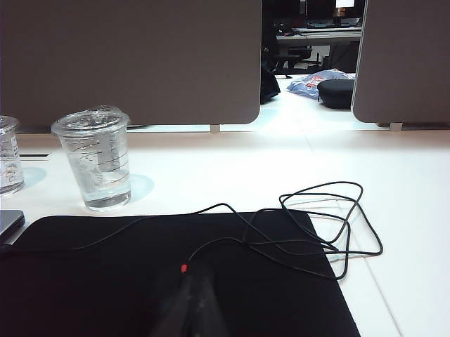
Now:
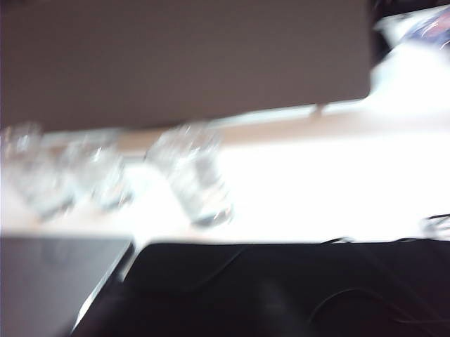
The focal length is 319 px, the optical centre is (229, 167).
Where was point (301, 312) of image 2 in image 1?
[183, 255]
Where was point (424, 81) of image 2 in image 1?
[295, 118]
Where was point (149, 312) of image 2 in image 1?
[39, 265]
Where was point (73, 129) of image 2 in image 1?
out of view
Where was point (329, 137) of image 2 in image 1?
[221, 148]
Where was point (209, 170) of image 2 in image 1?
[113, 148]
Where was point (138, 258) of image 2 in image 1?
[30, 227]
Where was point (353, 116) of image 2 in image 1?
[242, 136]
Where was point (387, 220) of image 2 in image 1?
[257, 199]
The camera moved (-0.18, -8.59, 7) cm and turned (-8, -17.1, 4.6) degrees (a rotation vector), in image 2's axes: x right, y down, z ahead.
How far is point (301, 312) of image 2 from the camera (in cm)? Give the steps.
Match in image 1: (183, 255)
Lens distortion: small
Corrected for the turn = (183, 255) rotated by (8, 17.1, -4.6) degrees = (284, 208)
Disparity in y = 208 - 312 = -104 px
Pixels from centre = 208 - 167 = 41 px
Depth = (focal length * move down - pixels from centre * move ahead) / disparity = (319 * (-8.59) - 41 * 7) / (-104) = (-2740.21 - 287) / (-104) = -3027.21 / (-104) = 29.1 cm
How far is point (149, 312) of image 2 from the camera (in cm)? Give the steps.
Match in image 1: (39, 265)
Lens distortion: small
Corrected for the turn = (39, 265) rotated by (8, 17.1, -4.6) degrees = (160, 219)
Disparity in y = 219 - 312 = -93 px
Pixels from centre = 219 - 167 = 52 px
Depth = (focal length * move down - pixels from centre * move ahead) / disparity = (319 * (-8.59) - 52 * 7) / (-93) = (-2740.21 - 364) / (-93) = -3104.21 / (-93) = 33.4 cm
